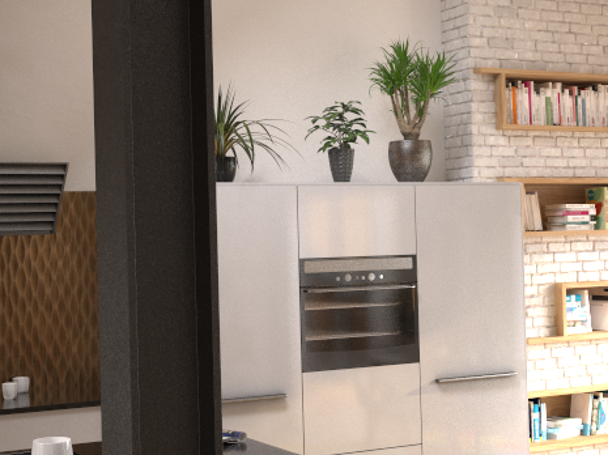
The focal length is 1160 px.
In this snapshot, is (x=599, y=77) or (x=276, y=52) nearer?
(x=276, y=52)

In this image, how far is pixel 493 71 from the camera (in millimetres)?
7262

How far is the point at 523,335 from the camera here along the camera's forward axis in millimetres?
6793

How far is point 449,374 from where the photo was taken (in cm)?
654

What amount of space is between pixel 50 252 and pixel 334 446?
1.85m

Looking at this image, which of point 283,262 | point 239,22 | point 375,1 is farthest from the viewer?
point 375,1

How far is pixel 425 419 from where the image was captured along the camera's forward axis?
6453 mm

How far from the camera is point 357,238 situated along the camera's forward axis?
247 inches

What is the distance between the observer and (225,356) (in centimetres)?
588

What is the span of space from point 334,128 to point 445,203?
0.76m

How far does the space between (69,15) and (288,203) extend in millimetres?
1613

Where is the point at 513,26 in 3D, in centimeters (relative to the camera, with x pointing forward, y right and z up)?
(744, 133, 128)

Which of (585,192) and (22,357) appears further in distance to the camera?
(585,192)

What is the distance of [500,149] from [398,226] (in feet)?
4.28

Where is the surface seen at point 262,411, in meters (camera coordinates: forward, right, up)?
(5.97, -0.22, -0.95)

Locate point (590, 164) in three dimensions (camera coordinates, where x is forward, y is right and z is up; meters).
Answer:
(7.73, 1.89, 0.42)

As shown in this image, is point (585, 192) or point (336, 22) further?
point (585, 192)

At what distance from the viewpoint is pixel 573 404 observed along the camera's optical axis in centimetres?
786

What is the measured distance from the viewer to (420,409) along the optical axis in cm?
644

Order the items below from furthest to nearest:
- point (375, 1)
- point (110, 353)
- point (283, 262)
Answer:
point (375, 1) > point (283, 262) > point (110, 353)

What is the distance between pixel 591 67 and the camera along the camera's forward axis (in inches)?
305

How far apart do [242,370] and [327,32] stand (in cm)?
232

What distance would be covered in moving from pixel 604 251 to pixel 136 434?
655cm
